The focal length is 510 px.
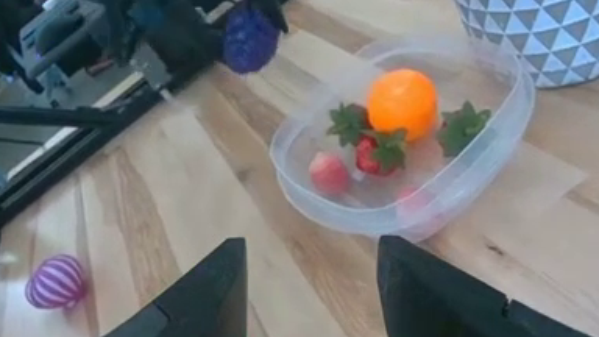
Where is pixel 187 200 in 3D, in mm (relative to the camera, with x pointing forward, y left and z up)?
(511, 115, -33)

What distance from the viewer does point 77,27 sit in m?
1.02

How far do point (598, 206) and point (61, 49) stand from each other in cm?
99.5

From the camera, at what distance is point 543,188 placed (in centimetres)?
32.4

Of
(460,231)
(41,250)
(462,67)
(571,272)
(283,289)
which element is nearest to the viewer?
(571,272)

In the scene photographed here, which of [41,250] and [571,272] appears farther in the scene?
[41,250]

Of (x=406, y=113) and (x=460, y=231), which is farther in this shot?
(x=406, y=113)

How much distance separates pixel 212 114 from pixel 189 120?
4.0cm

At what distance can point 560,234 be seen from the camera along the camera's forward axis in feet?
0.98

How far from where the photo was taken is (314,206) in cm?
34.3

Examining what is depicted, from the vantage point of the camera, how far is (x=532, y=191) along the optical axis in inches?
12.84

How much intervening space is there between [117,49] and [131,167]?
0.28 metres

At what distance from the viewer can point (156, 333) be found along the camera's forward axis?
64 mm

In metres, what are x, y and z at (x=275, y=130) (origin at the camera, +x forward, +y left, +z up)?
(0.521, 0.026, 0.039)

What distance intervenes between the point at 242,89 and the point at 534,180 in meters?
0.38

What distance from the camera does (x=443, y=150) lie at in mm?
356

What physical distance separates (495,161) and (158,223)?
0.33 meters

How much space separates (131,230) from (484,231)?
35.5 centimetres

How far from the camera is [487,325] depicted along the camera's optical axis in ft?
0.22

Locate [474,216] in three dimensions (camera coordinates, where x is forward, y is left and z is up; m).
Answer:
(0.334, -0.112, -0.031)

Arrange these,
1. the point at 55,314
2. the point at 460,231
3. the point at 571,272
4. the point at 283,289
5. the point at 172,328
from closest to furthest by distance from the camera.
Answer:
the point at 172,328 → the point at 571,272 → the point at 460,231 → the point at 283,289 → the point at 55,314

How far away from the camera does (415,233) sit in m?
0.32
